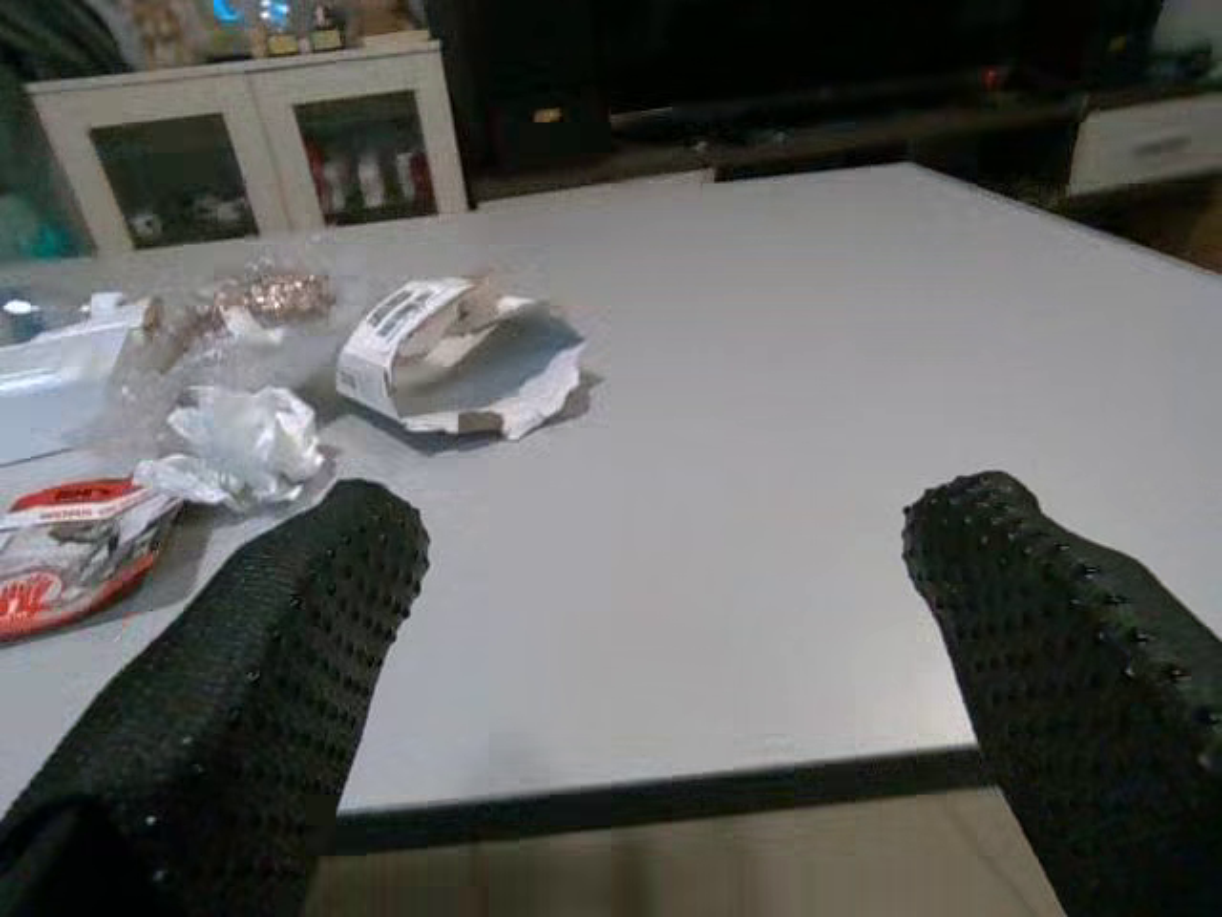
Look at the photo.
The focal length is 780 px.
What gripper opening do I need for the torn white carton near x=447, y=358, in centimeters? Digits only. 6.2
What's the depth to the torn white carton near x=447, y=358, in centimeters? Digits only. 31.5
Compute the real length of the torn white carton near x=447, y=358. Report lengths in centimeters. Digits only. 9.6
